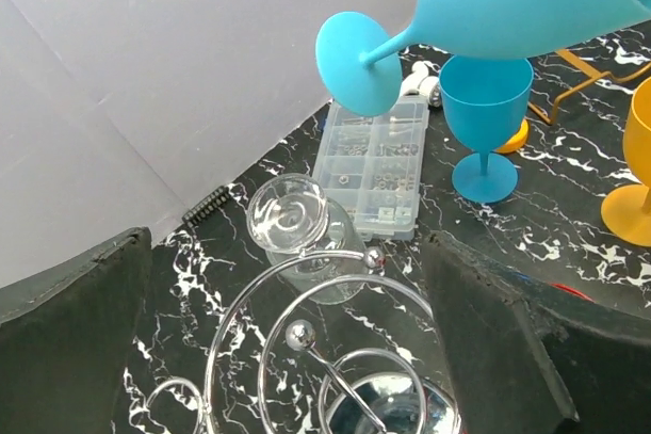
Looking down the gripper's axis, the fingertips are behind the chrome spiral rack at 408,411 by 3.4 centimetres.
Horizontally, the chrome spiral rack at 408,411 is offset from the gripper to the right.
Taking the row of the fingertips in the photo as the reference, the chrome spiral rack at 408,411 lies below it.
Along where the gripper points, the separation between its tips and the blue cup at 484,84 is 30.3 centimetres.
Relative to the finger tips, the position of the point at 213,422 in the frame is lower.
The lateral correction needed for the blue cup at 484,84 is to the right.
